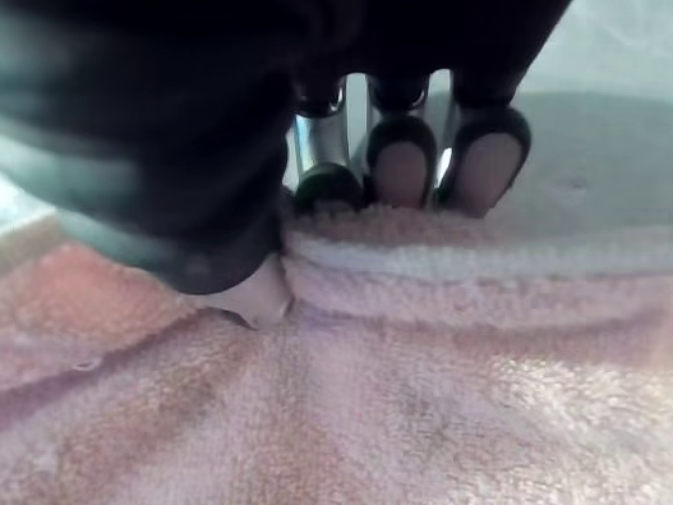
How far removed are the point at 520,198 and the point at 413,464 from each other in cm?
9.8

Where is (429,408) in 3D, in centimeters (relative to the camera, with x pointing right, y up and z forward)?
(2.5, -4.1, 9.9)

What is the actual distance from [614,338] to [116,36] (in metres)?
0.14

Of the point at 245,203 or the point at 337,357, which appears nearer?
the point at 245,203

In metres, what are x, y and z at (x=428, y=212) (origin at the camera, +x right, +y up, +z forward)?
(0.027, 0.012, 0.115)

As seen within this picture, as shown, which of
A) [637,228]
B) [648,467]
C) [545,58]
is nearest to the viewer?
[648,467]

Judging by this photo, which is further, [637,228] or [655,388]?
[637,228]

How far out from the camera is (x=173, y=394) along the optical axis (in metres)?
0.10

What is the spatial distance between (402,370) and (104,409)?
0.08 meters

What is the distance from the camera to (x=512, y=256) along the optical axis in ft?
0.37

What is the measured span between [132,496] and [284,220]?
0.08m

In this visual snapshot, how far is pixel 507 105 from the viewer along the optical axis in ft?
0.33

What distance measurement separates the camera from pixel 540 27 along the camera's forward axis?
0.07 meters

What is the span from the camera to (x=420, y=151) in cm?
10.4

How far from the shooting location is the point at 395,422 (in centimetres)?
9.8

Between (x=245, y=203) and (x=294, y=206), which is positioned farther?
(x=294, y=206)

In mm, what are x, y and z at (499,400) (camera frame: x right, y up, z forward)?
(44, -40, 101)

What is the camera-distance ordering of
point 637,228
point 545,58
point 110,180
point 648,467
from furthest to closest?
point 545,58 → point 637,228 → point 648,467 → point 110,180

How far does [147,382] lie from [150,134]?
0.08m

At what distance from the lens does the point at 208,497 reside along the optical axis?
0.10 meters

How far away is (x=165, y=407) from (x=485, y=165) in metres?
0.11

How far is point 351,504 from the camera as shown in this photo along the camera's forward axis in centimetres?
9.2

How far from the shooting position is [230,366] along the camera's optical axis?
10.7 cm
